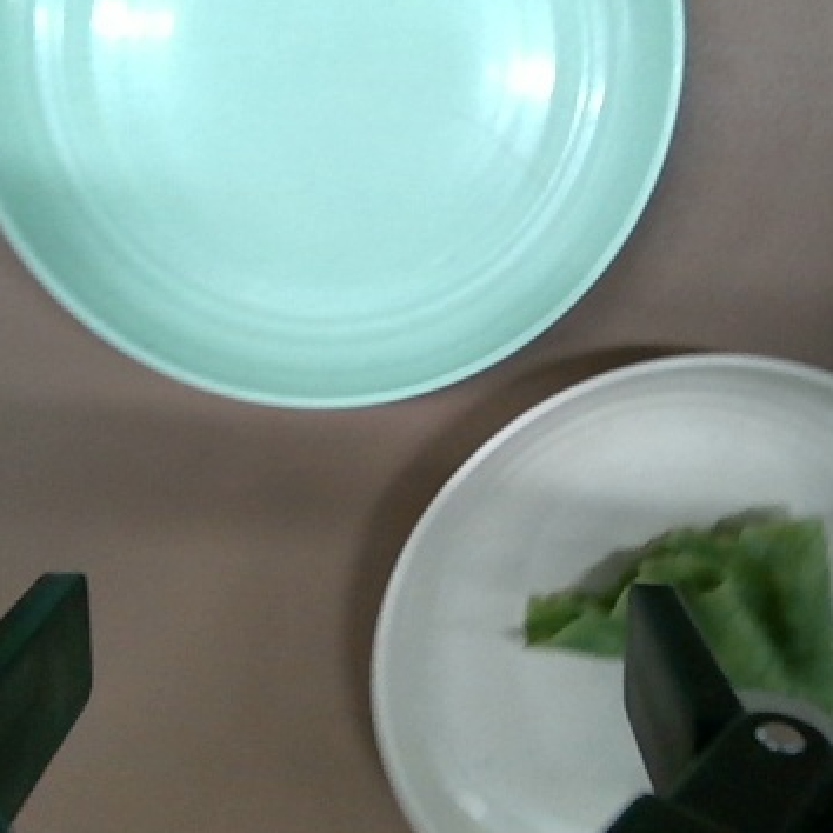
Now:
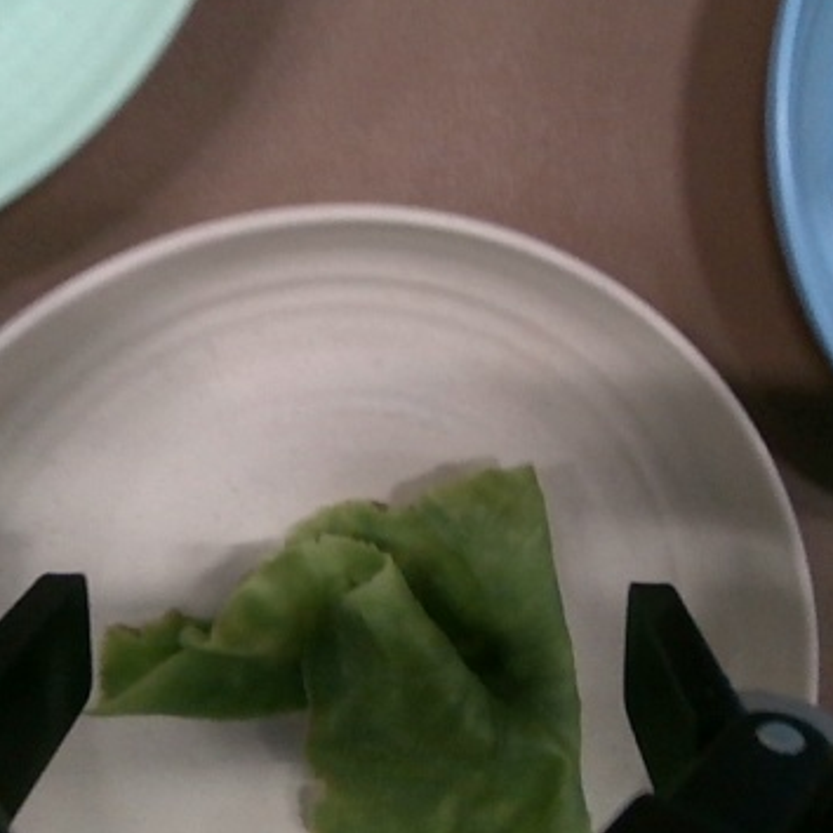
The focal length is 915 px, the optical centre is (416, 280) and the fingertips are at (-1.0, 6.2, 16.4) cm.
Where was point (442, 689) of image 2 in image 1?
[755, 659]
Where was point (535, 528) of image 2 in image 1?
[820, 563]
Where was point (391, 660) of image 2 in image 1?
[723, 638]
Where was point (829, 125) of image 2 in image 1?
out of view
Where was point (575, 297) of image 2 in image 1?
out of view
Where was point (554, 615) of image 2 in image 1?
[827, 615]
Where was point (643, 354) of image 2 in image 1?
out of view
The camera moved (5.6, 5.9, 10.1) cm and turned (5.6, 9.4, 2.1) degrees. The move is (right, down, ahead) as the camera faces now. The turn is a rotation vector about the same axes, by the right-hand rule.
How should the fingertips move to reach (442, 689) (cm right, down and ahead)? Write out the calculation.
In image 1: (755, 659)
Lens distortion: small
Corrected for the turn = (755, 659) rotated by (-5.6, -9.4, -2.1) degrees = (619, 737)
Disparity in x = 619 − 442 = 177 px
Pixels from centre = 619 − 416 = 203 px
Depth = (focal length × move right − pixels from centre × move ahead) ÷ disparity = (915 × 5.6 − 203 × 10.1) ÷ 177 = (5124 − 2050.3) ÷ 177 = 3073.7 ÷ 177 = 17.4 cm
Right of the camera = (x − centre x) × depth ÷ focal length = (442 − 416) × 17.4 ÷ 915 = 0.5 cm
Down from the camera = (y − centre y) × depth ÷ focal length = (689 − 280) × 17.4 ÷ 915 = 7.8 cm
Offset = (right, down, depth) − fingertips = (0.5, 7.8, 17.4) − (-1.0, 6.2, 16.4) = (1.5, 1.6, 1.0) cm
If I closed now, would that point be between the fingertips? maybe
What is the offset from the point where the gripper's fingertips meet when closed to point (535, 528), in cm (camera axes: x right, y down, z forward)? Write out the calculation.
In image 1: (820, 563)
Lens distortion: small
Corrected for the turn = (820, 563) rotated by (-5.6, -9.4, -2.1) degrees = (673, 633)
Disparity in x = 673 − 535 = 138 px
Pixels from centre = 673 − 416 = 257 px
Depth = (focal length × move right − pixels from centre × move ahead) ÷ disparity = (915 × 5.6 − 257 × 10.1) ÷ 138 = (5124 − 2595.7) ÷ 138 = 2528.3 ÷ 138 = 18.3 cm
Right of the camera = (x − centre x) × depth ÷ focal length = (535 − 416) × 18.3 ÷ 915 = 2.4 cm
Down from the camera = (y − centre y) × depth ÷ focal length = (528 − 280) × 18.3 ÷ 915 = 5.0 cm
Offset = (right, down, depth) − fingertips = (2.4, 5.0, 18.3) − (-1.0, 6.2, 16.4) = (3.4, -1.2, 1.9) cm
If I closed now, would that point be between the fingertips? no
